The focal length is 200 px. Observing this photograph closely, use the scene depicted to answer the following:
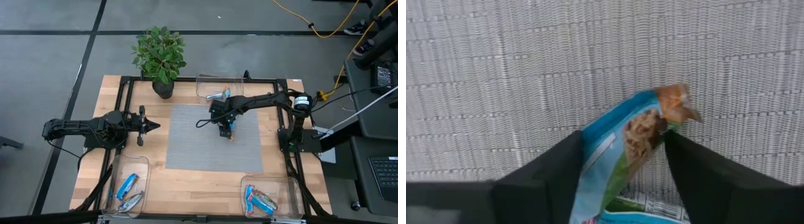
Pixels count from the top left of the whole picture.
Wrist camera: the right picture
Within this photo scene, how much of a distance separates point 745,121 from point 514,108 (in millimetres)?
122

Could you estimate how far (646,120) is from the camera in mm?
96

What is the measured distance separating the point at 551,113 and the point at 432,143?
7.7 centimetres

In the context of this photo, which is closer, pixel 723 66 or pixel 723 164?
pixel 723 164

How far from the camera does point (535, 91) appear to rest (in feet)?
0.353

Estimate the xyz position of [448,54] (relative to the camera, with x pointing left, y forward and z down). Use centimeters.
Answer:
(8.4, 10.7, -3.0)

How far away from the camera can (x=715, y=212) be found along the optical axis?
68 mm

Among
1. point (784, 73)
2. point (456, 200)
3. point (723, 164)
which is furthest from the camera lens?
point (784, 73)

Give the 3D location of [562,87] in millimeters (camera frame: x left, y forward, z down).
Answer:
(22, 106, -12)

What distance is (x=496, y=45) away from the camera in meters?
0.104

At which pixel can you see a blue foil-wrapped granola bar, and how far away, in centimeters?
(625,154), 9.6 centimeters

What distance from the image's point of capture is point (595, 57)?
0.334 ft

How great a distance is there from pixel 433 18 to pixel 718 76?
0.148m

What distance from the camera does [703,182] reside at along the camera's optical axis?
0.074m

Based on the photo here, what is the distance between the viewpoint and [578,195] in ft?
0.330

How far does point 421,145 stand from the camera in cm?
12.0

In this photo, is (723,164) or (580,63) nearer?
(723,164)
